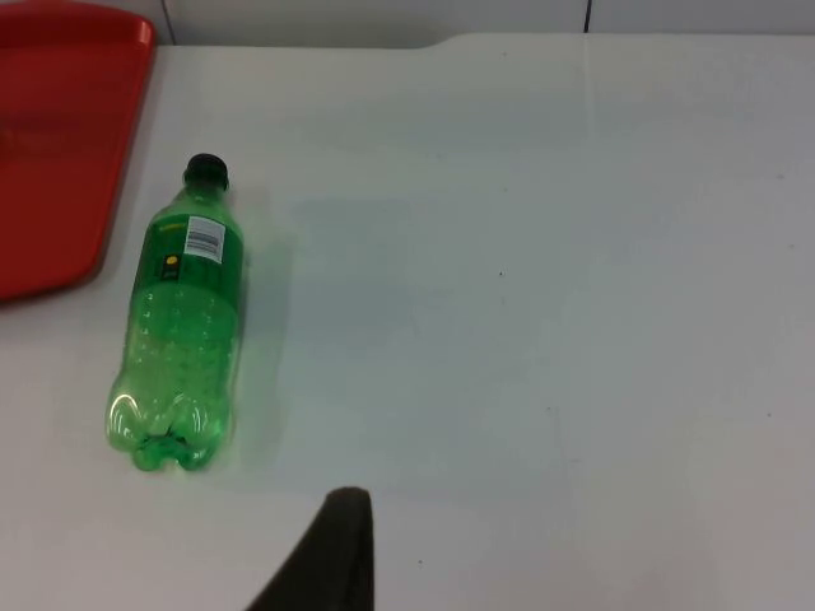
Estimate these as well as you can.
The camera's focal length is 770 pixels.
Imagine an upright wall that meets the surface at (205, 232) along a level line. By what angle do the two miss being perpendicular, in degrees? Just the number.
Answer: 27
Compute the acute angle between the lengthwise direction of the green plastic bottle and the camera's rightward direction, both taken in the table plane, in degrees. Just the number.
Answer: 89
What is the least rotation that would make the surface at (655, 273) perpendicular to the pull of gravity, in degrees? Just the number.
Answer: 0
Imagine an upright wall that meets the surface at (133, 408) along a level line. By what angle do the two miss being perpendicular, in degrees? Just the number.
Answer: 20
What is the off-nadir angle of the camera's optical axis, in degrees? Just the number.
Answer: 41
